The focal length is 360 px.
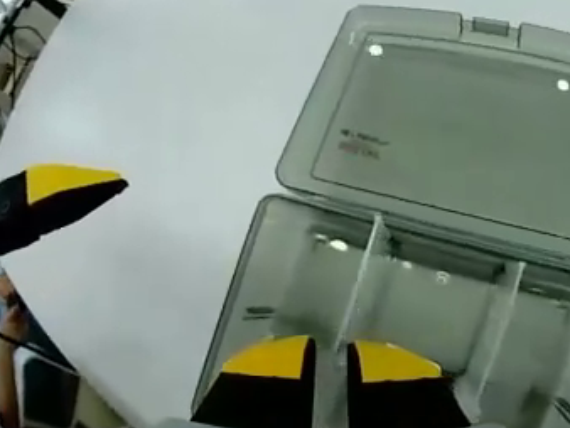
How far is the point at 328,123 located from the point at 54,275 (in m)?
0.304

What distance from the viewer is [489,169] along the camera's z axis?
0.136 meters

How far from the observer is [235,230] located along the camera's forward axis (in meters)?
0.215

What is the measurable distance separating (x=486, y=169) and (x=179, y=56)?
0.265 meters

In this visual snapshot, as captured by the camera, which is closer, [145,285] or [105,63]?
[145,285]

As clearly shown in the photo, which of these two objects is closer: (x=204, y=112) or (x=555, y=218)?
(x=555, y=218)

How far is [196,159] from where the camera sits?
24.3 cm

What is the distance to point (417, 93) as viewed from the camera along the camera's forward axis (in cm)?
15.9

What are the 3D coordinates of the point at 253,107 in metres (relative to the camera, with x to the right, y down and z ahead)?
(-0.022, -0.071, 0.231)

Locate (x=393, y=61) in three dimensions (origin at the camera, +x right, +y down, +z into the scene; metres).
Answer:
(0.056, -0.080, 0.168)

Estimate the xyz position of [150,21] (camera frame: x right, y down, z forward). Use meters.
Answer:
(-0.155, -0.206, 0.332)

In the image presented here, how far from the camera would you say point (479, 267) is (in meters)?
0.145

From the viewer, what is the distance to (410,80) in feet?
0.532

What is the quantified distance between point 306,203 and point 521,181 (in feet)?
0.310

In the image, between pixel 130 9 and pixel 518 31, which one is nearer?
pixel 518 31

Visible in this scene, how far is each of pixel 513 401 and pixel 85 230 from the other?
33.6 centimetres

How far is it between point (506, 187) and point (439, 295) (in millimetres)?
59

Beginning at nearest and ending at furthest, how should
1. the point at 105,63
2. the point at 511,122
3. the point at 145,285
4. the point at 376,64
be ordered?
1. the point at 511,122
2. the point at 376,64
3. the point at 145,285
4. the point at 105,63

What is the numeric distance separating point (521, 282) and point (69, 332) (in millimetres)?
345

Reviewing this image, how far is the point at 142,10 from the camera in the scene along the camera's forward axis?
0.351m

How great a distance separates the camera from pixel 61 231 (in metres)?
0.309

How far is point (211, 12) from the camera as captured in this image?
0.936 feet

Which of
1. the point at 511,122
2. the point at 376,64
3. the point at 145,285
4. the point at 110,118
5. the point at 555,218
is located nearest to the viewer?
the point at 555,218
